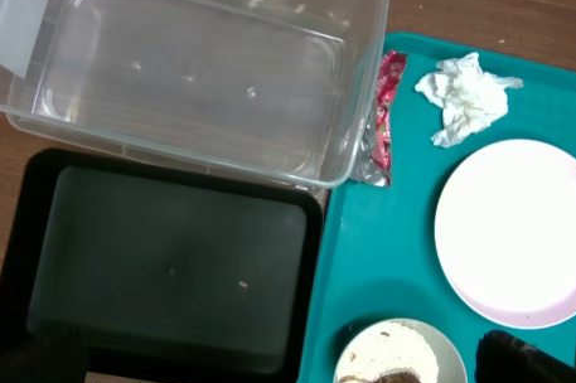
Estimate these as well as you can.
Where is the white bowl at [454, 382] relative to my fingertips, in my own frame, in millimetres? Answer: right 158, then down 244, then forward 194
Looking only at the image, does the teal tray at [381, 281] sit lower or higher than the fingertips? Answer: higher
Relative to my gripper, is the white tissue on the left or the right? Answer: right
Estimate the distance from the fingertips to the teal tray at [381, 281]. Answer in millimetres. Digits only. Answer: 334
